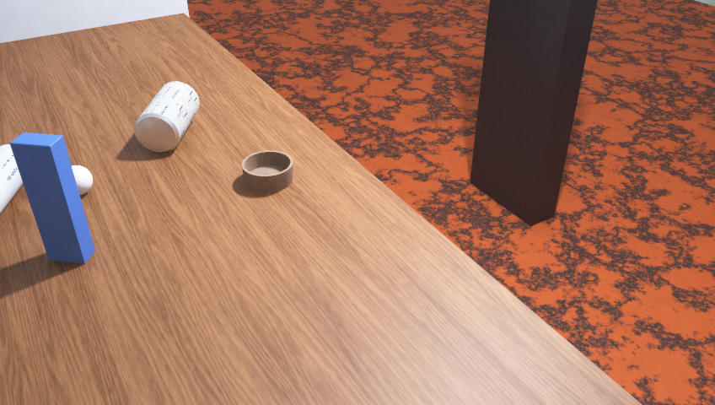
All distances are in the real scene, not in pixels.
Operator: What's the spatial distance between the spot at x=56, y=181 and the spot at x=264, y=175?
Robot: 26.3 cm
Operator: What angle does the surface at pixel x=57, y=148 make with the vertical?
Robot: 0 deg
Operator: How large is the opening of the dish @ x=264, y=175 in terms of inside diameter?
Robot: 6.3 cm
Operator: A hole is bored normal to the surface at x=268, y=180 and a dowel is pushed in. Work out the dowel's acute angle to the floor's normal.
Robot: 87 deg
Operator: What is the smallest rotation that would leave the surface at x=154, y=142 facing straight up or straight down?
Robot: 90 deg
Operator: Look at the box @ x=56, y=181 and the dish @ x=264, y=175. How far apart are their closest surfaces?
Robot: 21.2 cm
